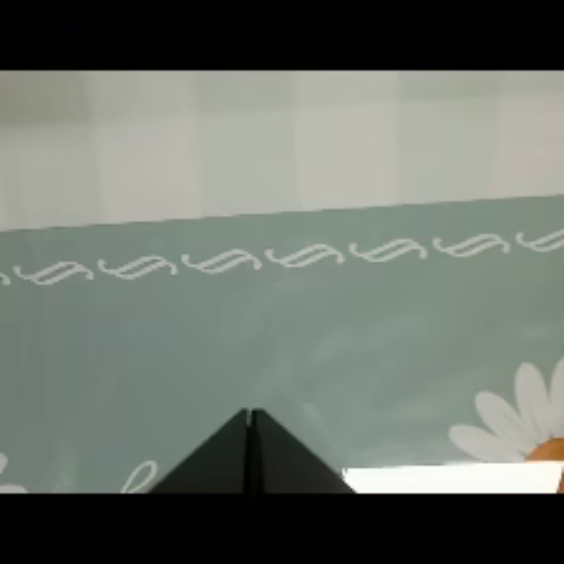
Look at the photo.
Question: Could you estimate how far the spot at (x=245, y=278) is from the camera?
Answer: Approximately 261mm.

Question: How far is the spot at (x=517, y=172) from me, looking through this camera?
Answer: Approximately 252mm.

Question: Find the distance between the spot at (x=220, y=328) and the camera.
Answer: Approximately 268mm.

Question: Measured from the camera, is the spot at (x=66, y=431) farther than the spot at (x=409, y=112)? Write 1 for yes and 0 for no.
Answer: 1

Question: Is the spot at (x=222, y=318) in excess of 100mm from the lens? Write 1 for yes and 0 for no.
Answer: 1

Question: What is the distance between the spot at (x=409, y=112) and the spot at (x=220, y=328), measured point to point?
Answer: Approximately 125mm.

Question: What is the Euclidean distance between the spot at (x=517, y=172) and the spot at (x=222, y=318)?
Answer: Approximately 144mm.

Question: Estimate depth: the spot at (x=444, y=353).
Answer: Approximately 277mm.

